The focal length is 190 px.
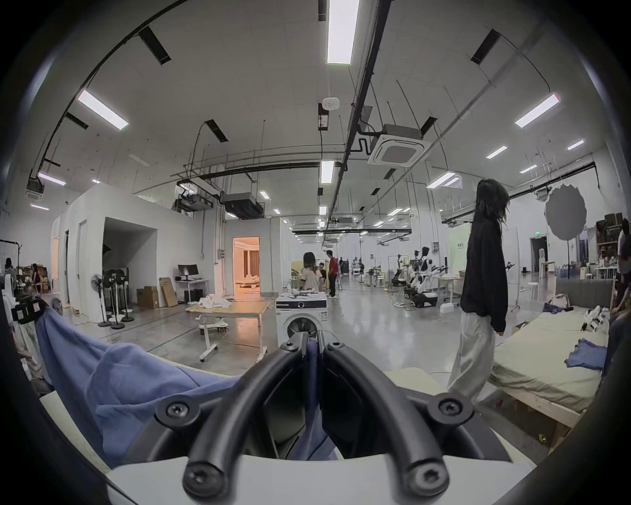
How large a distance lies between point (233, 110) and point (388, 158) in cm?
422.6

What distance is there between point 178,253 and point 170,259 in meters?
0.431

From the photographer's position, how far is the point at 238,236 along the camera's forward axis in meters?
7.042

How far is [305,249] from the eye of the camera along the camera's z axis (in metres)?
8.600

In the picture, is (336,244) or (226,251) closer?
(226,251)

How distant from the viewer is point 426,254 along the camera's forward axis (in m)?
4.381

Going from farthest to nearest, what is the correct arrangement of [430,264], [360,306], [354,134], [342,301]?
[342,301] → [360,306] → [430,264] → [354,134]

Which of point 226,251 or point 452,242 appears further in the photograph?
point 226,251

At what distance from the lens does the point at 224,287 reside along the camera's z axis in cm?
684.6

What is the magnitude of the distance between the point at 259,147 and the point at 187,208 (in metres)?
3.385

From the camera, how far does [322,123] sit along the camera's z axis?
185.96 inches

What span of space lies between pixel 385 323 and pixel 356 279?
15.667ft

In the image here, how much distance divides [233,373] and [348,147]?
4.375 m

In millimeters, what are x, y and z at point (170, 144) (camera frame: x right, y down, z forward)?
(-4989, -3722, 4411)

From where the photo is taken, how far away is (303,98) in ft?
12.151

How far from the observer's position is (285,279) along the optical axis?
736.8cm

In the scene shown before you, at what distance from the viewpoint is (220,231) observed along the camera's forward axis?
6705 millimetres

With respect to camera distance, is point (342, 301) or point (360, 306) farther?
point (342, 301)

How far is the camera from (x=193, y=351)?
2083 mm

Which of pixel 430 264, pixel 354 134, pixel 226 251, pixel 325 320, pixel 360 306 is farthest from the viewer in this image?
pixel 226 251

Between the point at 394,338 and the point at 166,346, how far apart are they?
11.931ft

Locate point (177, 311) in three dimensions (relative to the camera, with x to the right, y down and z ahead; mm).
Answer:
(-3741, 1597, 4011)

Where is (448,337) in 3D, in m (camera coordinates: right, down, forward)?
(2.114, 1.347, 2.292)
